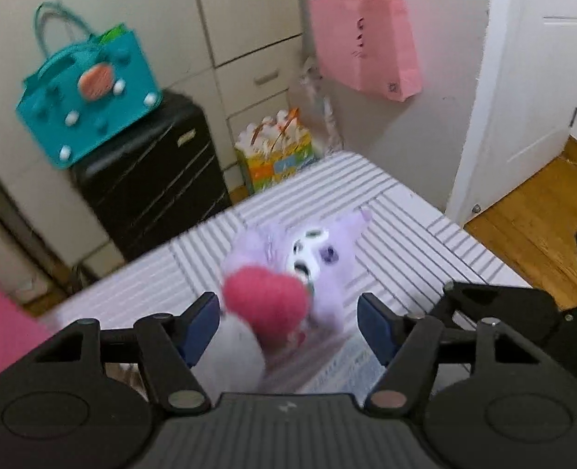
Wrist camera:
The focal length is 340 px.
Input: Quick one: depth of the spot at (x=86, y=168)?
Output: 65.2 centimetres.
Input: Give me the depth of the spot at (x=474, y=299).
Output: 18.2 centimetres.
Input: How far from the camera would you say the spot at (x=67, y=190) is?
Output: 83.8 centimetres.
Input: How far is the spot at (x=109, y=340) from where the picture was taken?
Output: 8.6 centimetres.
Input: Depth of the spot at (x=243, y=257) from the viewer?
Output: 26.5 centimetres.
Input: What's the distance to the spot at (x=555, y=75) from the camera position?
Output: 77.8 centimetres.
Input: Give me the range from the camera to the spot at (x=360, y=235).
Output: 27.7 centimetres.
